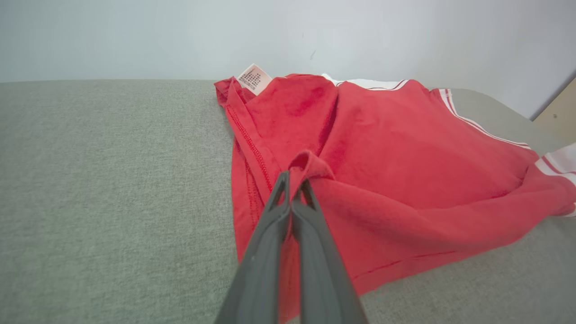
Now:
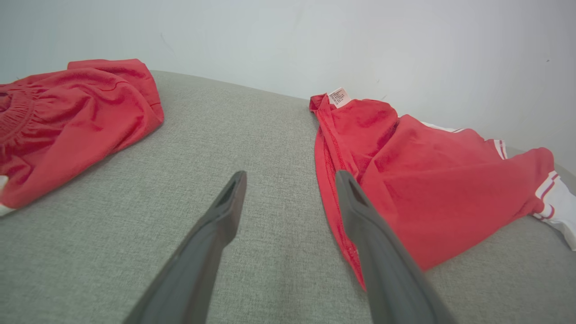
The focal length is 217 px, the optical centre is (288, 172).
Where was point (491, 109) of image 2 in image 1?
[422, 52]
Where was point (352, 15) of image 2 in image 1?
out of view
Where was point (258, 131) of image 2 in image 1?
[133, 171]
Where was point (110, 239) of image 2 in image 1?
out of view
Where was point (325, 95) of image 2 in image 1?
[232, 80]
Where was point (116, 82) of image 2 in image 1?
out of view
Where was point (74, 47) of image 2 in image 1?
out of view
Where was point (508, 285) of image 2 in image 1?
[505, 306]
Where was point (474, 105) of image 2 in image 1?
[406, 51]
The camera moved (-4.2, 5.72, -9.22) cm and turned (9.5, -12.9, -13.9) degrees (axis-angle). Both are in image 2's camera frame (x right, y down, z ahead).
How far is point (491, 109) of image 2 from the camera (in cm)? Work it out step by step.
Same point in image 1: (422, 52)
Lens distortion: too large to triangulate
Depth by eye ≈ 60.7 cm
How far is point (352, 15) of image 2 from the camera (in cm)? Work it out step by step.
Same point in image 1: out of view, so can't triangulate
Depth by eye ≈ 49.0 cm
